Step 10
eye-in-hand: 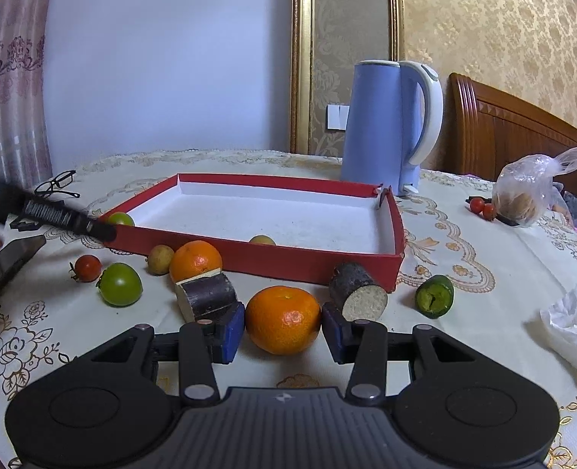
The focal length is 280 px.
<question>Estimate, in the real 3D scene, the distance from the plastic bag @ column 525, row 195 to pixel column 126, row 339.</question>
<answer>50.8 centimeters.</answer>
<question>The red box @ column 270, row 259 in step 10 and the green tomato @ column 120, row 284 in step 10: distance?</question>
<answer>12.2 centimeters.</answer>
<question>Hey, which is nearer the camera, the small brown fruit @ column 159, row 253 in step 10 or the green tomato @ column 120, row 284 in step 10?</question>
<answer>The green tomato.</answer>
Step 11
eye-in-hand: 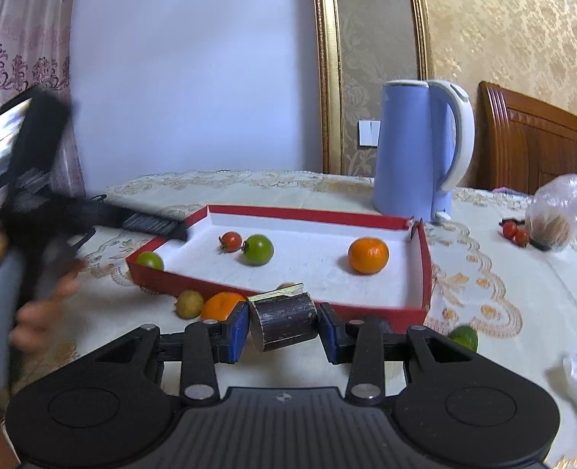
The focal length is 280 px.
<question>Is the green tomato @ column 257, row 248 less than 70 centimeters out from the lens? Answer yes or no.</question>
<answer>Yes.</answer>
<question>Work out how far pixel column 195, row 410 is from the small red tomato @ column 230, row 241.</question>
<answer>30.7 centimeters.</answer>
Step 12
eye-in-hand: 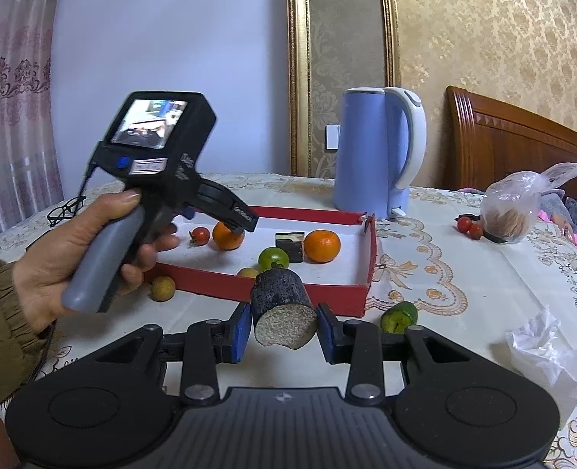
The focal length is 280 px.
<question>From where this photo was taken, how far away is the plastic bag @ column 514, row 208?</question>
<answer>34.7 centimeters.</answer>
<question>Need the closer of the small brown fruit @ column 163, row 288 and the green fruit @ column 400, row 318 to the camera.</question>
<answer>The green fruit.</answer>
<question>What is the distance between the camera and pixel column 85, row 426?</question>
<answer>3.6 centimeters.</answer>
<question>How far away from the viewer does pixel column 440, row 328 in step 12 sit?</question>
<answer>22.7 centimeters.</answer>
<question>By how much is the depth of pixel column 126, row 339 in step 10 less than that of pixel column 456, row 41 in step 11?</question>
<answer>68.0 centimeters.</answer>
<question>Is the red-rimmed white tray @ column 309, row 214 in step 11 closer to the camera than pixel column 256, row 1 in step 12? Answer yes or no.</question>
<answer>Yes.</answer>
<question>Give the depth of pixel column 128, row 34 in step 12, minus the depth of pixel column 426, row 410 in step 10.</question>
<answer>83.2 centimeters.</answer>
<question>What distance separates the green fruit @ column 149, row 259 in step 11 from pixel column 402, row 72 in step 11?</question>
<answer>96.3 centimeters.</answer>
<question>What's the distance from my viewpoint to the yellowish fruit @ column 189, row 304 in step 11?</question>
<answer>24.0 centimeters.</answer>
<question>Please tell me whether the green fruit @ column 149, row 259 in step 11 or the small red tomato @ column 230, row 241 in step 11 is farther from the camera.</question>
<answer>The small red tomato.</answer>
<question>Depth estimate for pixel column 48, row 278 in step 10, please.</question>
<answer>21.3 centimeters.</answer>
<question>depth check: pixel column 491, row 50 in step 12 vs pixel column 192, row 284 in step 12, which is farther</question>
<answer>Pixel column 491, row 50 in step 12.</answer>
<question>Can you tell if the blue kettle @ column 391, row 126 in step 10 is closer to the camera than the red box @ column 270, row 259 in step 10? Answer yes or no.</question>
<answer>No.</answer>
